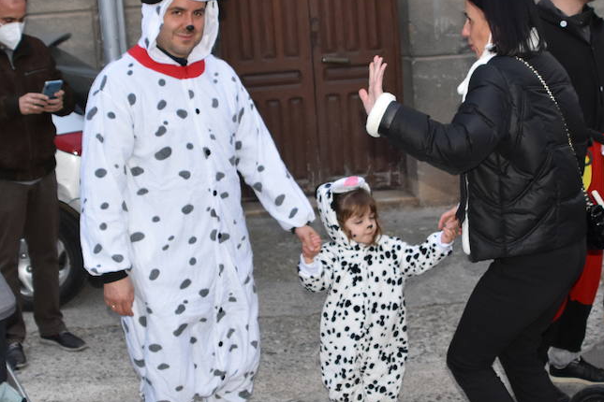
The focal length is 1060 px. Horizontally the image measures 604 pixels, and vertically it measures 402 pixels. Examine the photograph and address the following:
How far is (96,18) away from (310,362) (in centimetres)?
409

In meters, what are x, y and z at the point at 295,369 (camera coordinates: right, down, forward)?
(-0.03, 0.85, 5.34)

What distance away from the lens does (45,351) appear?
575cm

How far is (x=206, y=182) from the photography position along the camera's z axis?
371 centimetres

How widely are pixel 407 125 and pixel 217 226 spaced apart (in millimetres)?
867

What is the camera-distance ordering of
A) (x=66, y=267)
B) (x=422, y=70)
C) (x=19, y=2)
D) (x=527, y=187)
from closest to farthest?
(x=527, y=187)
(x=19, y=2)
(x=66, y=267)
(x=422, y=70)

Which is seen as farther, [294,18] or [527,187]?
[294,18]

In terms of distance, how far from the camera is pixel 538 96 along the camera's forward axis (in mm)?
3386

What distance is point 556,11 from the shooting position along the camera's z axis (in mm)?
4310

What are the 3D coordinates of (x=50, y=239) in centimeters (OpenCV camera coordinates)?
(-134, 21, 569)

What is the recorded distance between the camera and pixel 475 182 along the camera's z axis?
3.48 metres

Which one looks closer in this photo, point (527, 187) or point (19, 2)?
point (527, 187)

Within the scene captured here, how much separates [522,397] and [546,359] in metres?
0.73

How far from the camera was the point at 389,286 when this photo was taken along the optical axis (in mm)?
3937

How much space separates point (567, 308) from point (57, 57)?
3603 mm

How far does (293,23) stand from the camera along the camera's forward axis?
8588 millimetres

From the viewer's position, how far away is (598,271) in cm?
452

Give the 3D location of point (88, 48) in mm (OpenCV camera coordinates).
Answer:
(-1697, -1218, 8472)

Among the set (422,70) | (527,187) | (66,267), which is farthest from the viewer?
(422,70)

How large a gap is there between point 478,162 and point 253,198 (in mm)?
5742

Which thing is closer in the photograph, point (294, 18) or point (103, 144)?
point (103, 144)

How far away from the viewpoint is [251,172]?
156 inches

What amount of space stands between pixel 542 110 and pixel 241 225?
1.19 m
